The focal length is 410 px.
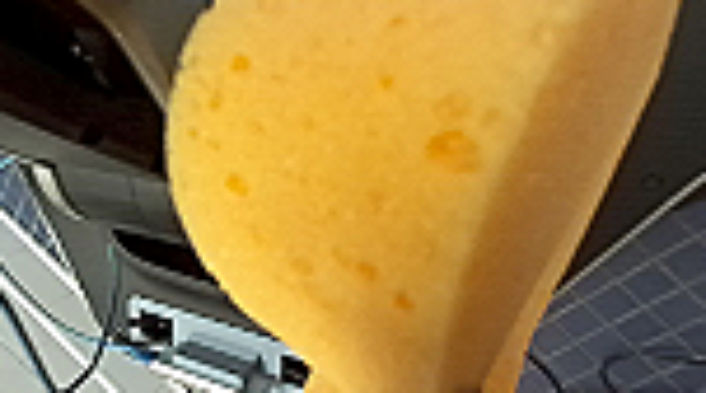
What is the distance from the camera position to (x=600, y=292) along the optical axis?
0.605m

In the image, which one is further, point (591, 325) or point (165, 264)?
point (591, 325)

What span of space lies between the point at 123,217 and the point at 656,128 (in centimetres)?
31.6

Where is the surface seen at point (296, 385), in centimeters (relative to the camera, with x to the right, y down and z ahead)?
(-4.8, 16.2, 34.3)

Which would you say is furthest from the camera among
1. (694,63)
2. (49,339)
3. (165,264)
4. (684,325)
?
(49,339)

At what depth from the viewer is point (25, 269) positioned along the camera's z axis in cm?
95.6

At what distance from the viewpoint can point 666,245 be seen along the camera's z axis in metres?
0.555

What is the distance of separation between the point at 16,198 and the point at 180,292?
0.895 m

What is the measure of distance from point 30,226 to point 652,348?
1.309m

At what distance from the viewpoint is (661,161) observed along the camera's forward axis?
9.32 inches

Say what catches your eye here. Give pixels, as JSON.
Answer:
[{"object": "orange-yellow sponge", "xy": [381, 180]}]

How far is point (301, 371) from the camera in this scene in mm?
339

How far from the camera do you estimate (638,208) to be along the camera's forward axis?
0.812 feet

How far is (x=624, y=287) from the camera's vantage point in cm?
59.2

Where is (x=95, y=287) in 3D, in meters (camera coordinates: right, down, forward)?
(-0.259, 0.092, 0.400)

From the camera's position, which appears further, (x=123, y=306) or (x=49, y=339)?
(x=49, y=339)

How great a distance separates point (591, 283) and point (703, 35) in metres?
0.475

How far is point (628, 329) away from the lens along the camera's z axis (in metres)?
0.611
